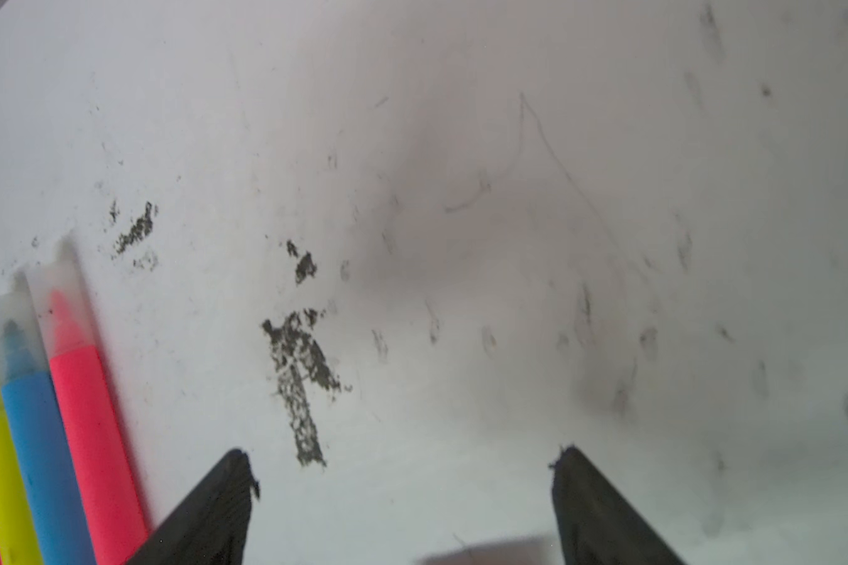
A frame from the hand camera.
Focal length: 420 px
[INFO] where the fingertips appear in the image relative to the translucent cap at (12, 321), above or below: below
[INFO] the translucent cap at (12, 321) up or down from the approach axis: down
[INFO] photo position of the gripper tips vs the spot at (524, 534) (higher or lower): higher
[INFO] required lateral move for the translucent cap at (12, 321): left
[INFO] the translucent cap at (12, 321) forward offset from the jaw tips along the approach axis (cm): 8.7
